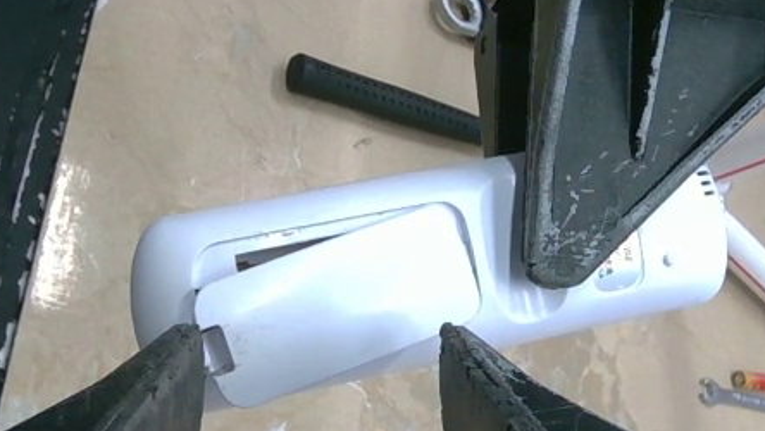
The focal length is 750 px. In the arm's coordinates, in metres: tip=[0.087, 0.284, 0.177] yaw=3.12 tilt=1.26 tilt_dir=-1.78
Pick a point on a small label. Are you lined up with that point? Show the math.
Small label: at (621, 273)
Where the gripper would land if it went straight down: (311, 347)
Error right in the image ≈ 0.066 m
Error up in the image ≈ 0.018 m
Image right, in the arm's axes = (cos(yaw), sin(yaw)) = (cos(3.12), sin(3.12)) = (-1.000, 0.022)
Image up, in the arm's axes = (-sin(yaw), cos(yaw)) = (-0.022, -1.000)
Move = error right × image right + error up × image up = 0.066 × (-1.000, 0.022) + 0.018 × (-0.022, -1.000) = (-0.066, -0.017) m
Goal = tip + move = (0.087, 0.284) + (-0.066, -0.017) = (0.021, 0.267) m
Length of the move = √((-0.066)² + (-0.017)²) = 0.068 m
Lined up (within 0.02 m)? 0.068 ≥ 0.02, so no
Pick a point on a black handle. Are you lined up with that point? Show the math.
Black handle: at (321, 80)
Where the gripper would land if it went straight down: (311, 347)
Error right in the image ≈ 0.076 m
Error up in the image ≈ 0.164 m
Image right, in the arm's axes = (cos(yaw), sin(yaw)) = (cos(3.12), sin(3.12)) = (-1.000, 0.022)
Image up, in the arm's axes = (-sin(yaw), cos(yaw)) = (-0.022, -1.000)
Move = error right × image right + error up × image up = 0.076 × (-1.000, 0.022) + 0.164 × (-0.022, -1.000) = (-0.080, -0.162) m
Goal = tip + move = (0.087, 0.284) + (-0.080, -0.162) = (0.007, 0.122) m
Length of the move = √((-0.080)² + (-0.162)²) = 0.181 m
Lined up (within 0.02 m)? 0.181 ≥ 0.02, so no
